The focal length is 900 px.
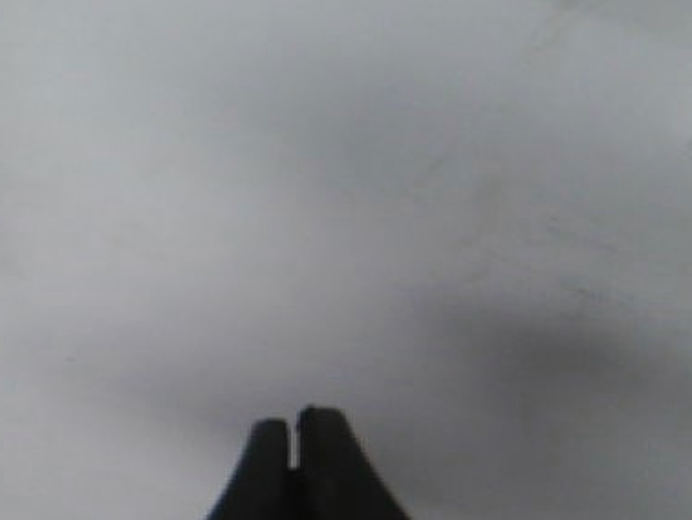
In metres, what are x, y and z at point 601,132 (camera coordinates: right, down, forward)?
(0.072, -0.036, 0.261)

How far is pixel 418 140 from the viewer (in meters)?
0.257

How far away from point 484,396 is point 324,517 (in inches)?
7.43

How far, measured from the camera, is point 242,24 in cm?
24.9

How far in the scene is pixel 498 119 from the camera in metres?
0.258

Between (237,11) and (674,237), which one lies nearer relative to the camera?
(237,11)

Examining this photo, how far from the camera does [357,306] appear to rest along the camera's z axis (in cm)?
26.3

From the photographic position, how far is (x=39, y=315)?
25.4cm

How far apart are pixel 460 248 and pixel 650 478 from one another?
0.092 metres

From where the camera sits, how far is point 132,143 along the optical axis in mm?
252

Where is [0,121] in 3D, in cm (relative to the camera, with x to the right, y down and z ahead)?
(-9.8, -3.9, 25.1)

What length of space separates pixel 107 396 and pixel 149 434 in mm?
17

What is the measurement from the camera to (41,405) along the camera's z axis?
258 mm

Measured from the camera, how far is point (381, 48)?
25.1cm

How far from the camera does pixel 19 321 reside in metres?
0.254

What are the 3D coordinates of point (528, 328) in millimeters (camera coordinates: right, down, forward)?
(53, 20, 269)

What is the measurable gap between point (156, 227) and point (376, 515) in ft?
0.584

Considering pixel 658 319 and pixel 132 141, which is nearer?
pixel 132 141

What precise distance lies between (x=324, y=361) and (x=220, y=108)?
0.079 metres

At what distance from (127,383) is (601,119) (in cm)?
15.5
